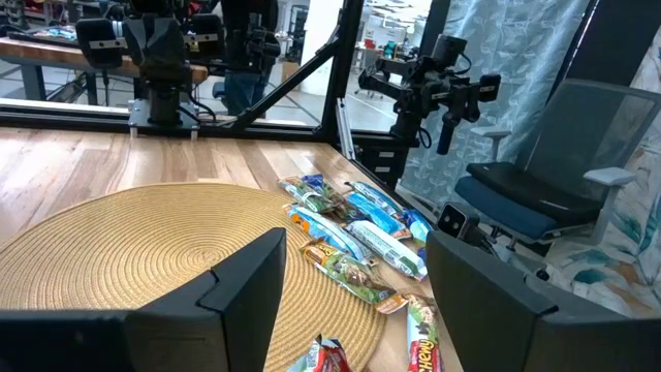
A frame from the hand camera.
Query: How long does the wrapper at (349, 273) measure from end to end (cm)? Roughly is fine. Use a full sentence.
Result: End to end, the wrapper at (349, 273) spans about 12 cm.
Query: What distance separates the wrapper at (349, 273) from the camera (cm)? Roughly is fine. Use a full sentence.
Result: The camera sees the wrapper at (349, 273) at a depth of 35 cm.
